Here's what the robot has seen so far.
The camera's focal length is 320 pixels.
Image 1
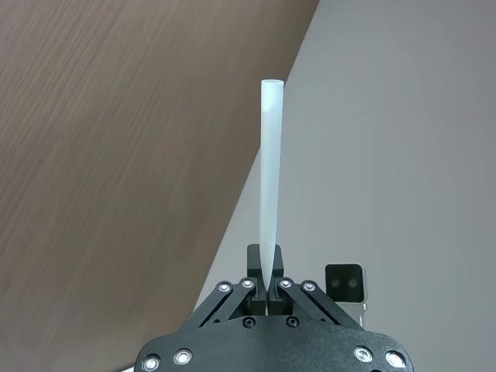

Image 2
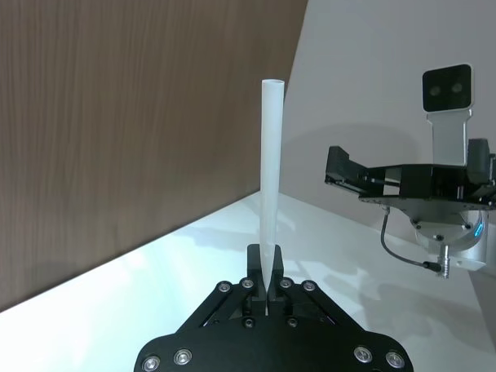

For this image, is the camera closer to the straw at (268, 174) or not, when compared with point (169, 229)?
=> Yes
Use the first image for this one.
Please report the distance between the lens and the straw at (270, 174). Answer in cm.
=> 15
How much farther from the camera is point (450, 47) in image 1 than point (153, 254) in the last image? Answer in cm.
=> 30
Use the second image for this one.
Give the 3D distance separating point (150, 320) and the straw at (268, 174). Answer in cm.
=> 29
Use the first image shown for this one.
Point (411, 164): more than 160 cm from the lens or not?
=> No
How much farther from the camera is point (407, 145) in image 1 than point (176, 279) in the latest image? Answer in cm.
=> 32
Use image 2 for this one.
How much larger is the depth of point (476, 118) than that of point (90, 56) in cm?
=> 30
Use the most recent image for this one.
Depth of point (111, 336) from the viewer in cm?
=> 33
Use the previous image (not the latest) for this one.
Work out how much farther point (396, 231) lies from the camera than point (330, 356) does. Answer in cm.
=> 61
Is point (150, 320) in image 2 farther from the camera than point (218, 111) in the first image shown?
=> No
